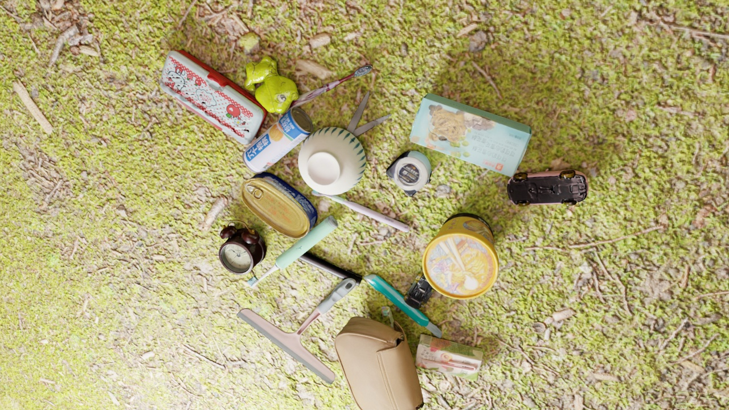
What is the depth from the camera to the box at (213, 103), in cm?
92.3
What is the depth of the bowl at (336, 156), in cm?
88.1
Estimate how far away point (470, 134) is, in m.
0.79
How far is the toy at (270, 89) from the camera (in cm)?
88.9
